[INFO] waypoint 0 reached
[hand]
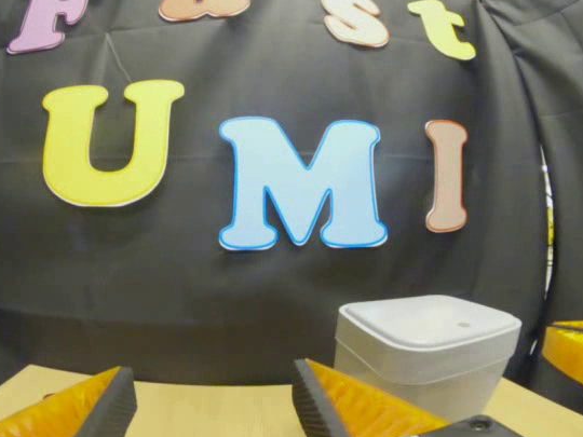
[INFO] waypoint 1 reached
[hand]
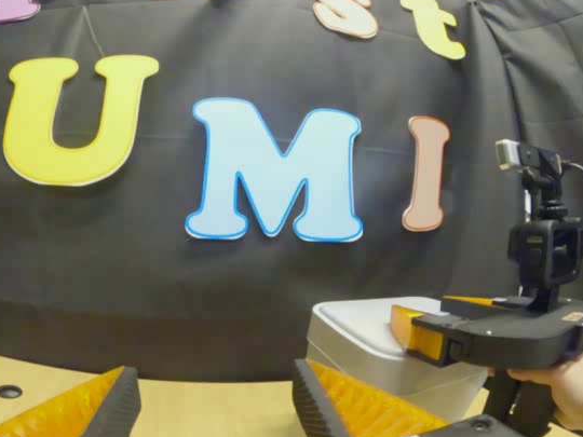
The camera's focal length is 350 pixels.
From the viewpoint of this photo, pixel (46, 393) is 0.465 m away.
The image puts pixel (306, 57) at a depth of 0.790 m.
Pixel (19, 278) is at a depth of 0.553 m.
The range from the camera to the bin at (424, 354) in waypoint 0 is 0.331 m.
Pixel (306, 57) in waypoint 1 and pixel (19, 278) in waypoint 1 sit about 0.900 m from each other.
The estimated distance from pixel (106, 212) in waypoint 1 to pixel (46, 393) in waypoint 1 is 0.452 m.
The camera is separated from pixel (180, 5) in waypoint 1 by 0.683 m.
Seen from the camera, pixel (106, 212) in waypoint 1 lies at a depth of 0.623 m.
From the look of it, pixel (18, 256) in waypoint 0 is 0.620 m from the camera.
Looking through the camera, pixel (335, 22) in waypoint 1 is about 0.826 m away.
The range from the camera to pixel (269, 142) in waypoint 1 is 0.736 m.
